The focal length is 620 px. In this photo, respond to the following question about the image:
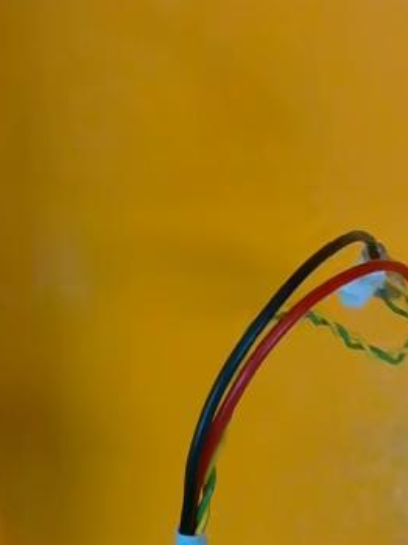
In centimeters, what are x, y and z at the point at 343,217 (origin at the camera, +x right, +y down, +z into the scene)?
(4.0, -1.6, 17.9)

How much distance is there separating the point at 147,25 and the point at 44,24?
2.8 cm

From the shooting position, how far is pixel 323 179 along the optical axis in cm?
17.6

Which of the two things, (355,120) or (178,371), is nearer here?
(355,120)

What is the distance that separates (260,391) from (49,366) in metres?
0.069

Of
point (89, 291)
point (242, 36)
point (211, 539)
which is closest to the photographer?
point (242, 36)

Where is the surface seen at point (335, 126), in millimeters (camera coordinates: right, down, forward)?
(36, -40, 171)

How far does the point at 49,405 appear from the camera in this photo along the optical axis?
20.2 cm

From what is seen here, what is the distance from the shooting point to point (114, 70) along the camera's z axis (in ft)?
0.555

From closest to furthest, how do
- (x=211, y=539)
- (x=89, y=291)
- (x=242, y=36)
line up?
1. (x=242, y=36)
2. (x=89, y=291)
3. (x=211, y=539)

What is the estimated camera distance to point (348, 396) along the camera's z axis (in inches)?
7.71

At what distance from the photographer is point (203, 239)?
0.182 meters

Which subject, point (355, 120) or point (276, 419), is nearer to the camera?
point (355, 120)

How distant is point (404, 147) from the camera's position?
0.565 ft

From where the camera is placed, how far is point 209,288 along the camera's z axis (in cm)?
18.7

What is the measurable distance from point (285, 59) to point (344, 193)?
41 millimetres

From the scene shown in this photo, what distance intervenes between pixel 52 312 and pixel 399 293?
0.106 metres

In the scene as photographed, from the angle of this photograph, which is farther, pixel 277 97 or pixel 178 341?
pixel 178 341

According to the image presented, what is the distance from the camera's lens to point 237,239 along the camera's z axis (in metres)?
0.182

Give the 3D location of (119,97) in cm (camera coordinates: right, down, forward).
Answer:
(-2.4, -4.9, 17.1)

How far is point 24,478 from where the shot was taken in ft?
0.692

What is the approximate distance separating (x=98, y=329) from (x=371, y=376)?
87 mm
